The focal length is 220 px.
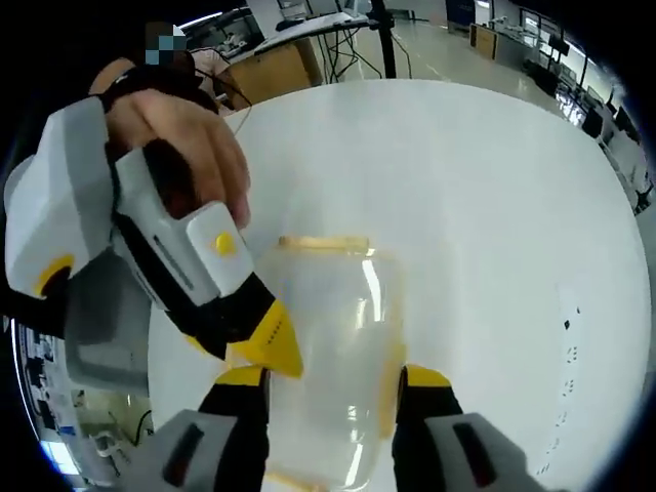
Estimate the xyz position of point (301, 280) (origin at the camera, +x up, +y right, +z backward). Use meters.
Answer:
(-0.017, -0.027, -0.216)

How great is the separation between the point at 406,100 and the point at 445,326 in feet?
1.195

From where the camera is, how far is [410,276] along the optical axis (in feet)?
0.631

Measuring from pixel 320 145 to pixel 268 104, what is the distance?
24.5 centimetres

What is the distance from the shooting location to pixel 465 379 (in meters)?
0.147

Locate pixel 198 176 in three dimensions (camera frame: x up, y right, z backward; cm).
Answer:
(3.3, -4.9, -6.6)

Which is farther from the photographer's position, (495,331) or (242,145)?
(242,145)

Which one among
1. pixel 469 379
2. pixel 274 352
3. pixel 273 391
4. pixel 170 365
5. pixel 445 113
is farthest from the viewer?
pixel 445 113

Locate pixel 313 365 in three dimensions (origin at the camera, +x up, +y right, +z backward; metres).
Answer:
(-0.096, -0.015, -0.185)

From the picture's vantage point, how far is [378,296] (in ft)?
0.635

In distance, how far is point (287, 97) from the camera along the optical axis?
1.193ft

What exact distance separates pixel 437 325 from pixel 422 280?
4.5 cm

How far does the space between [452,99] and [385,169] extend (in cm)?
25.7

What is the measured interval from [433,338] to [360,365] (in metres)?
0.070

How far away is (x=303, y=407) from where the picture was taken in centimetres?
17.3

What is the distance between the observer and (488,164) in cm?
21.0

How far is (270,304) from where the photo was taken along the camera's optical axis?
0.306ft

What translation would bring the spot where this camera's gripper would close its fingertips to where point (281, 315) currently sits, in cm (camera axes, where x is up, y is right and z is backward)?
(3.1, -3.4, 3.0)

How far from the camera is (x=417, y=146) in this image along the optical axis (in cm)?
24.1

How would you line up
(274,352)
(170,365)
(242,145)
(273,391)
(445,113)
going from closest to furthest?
(274,352) < (273,391) < (170,365) < (445,113) < (242,145)

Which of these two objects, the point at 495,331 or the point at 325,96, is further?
the point at 325,96

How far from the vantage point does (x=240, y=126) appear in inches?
14.24

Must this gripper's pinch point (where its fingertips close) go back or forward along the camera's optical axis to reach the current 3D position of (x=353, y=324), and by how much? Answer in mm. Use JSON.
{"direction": "forward", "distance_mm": 63}

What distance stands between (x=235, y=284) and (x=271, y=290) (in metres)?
0.153

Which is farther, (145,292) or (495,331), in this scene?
(145,292)

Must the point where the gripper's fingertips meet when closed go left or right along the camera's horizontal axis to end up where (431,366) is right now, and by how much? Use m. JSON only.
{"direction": "right", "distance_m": 0.080}

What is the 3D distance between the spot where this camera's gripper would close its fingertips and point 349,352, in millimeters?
61
